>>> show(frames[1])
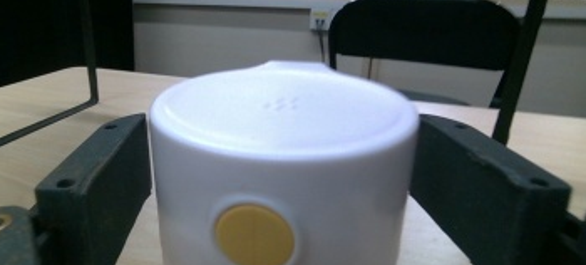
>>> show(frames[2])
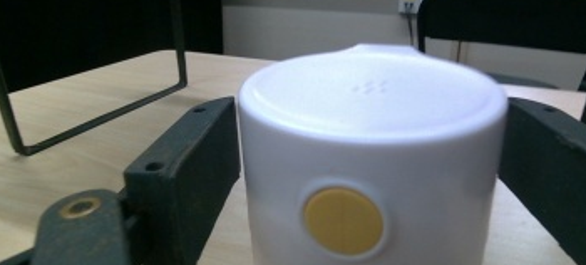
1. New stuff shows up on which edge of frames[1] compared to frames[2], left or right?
right
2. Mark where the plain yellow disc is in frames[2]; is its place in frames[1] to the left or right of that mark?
left
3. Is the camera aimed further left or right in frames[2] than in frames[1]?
left
